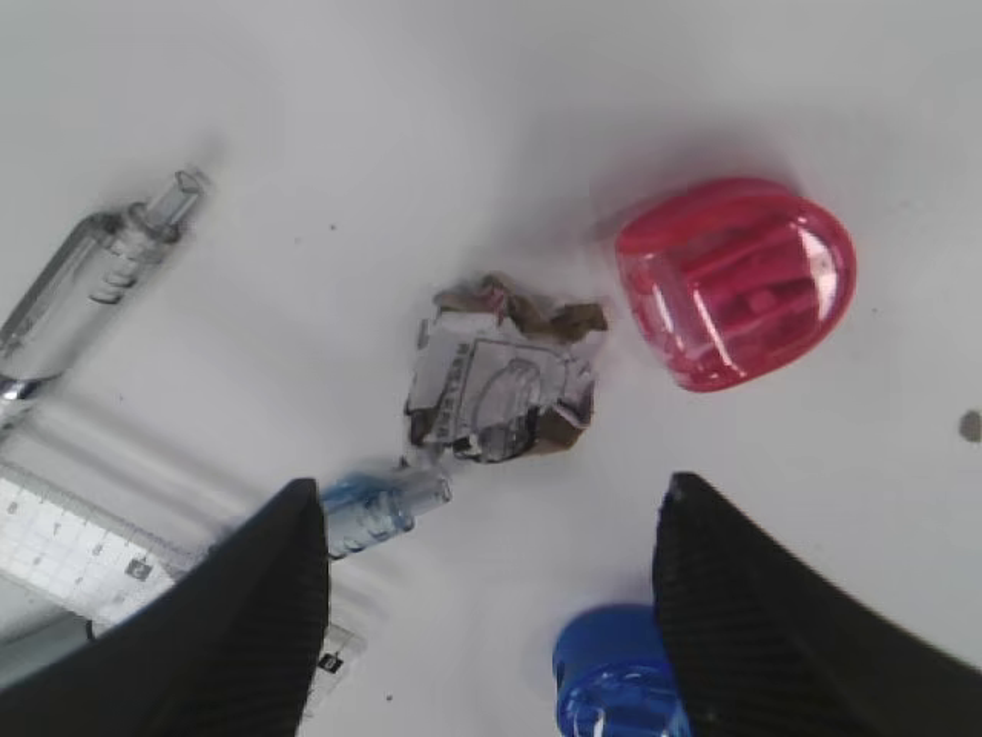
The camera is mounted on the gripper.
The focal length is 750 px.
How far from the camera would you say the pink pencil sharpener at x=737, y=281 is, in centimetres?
14.3 centimetres
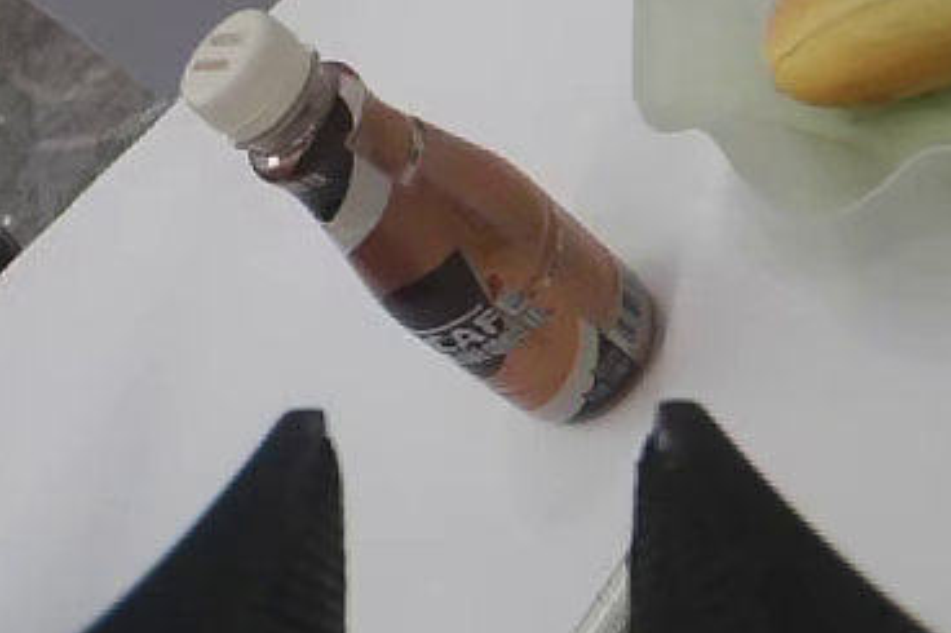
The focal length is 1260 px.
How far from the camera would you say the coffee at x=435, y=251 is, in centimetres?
34.6 centimetres
